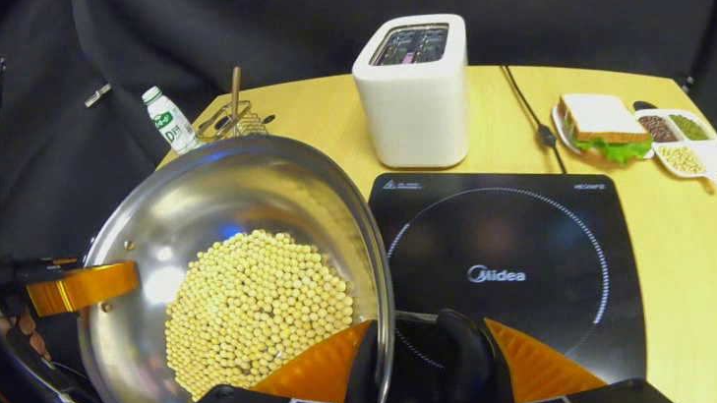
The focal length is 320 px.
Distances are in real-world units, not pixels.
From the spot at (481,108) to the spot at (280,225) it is 40.1 cm.
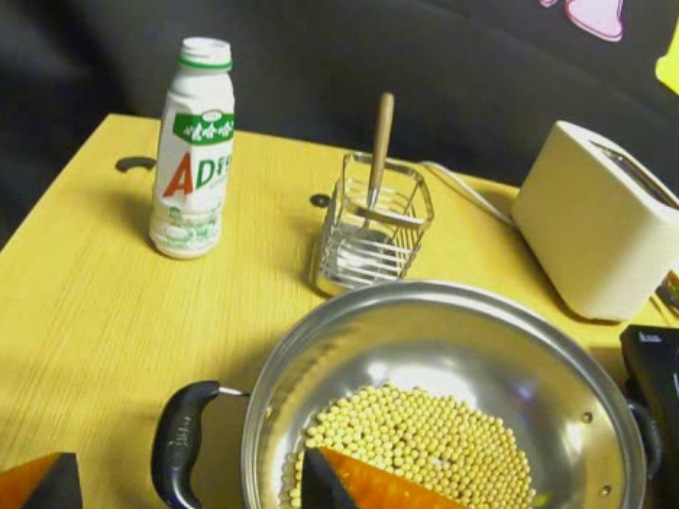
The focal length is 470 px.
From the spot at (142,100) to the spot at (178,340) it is 48.4 cm.
